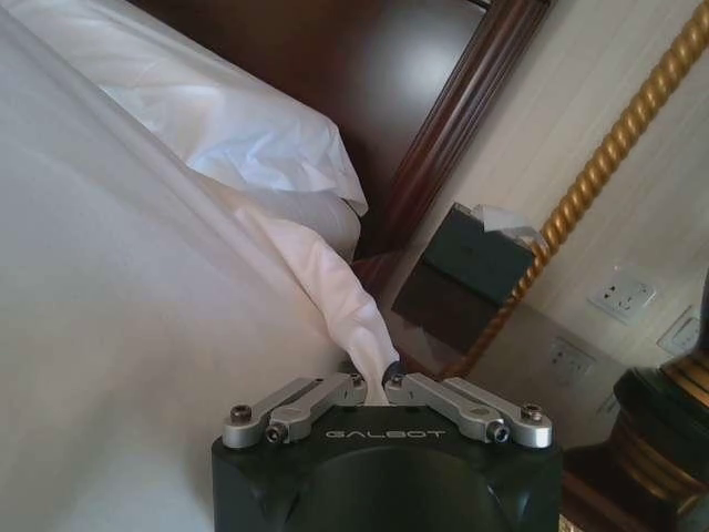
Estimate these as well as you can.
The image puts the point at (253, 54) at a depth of 35.6 in.
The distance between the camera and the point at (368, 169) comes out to 34.4 in.
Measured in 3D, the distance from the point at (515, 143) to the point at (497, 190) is 3.8 in.
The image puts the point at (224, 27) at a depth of 36.1 in.
